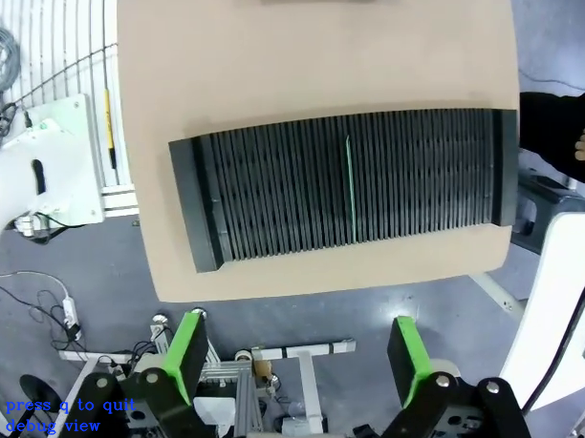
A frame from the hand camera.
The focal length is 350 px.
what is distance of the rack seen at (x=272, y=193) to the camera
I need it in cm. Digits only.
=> 44
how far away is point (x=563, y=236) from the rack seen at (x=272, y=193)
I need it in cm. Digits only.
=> 58
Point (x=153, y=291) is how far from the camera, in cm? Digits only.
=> 148
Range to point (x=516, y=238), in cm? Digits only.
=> 126
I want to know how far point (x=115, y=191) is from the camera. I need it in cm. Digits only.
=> 58
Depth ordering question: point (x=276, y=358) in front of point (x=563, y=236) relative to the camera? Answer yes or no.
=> no
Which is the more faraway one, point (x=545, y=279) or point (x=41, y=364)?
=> point (x=41, y=364)
